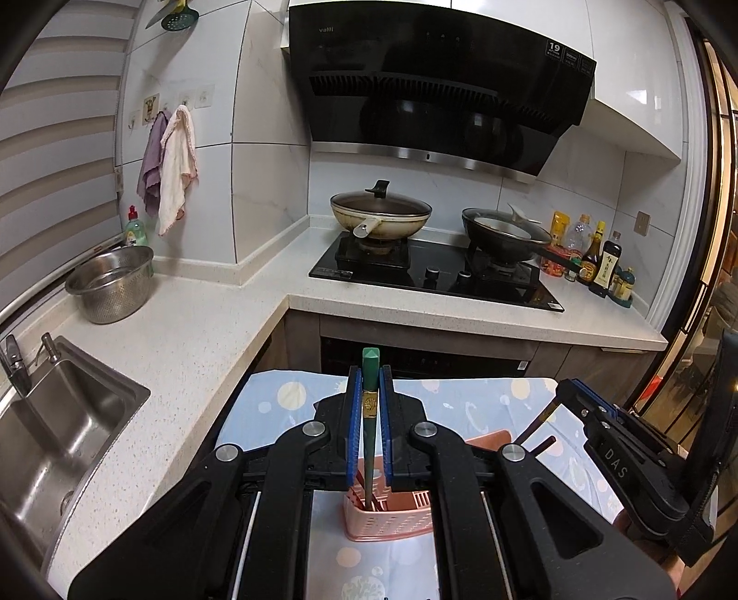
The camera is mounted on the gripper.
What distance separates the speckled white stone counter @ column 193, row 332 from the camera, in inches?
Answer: Roughly 19.3 inches.
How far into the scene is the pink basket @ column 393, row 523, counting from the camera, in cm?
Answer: Roughly 22.0 centimeters.
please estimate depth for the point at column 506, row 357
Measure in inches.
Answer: Roughly 27.3 inches.
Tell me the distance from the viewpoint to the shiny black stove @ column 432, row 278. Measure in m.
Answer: Roughly 0.768 meters.
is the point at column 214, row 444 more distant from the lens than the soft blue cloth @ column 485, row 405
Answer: No.
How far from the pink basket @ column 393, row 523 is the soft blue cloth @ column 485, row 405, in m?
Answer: Roughly 0.324 meters.
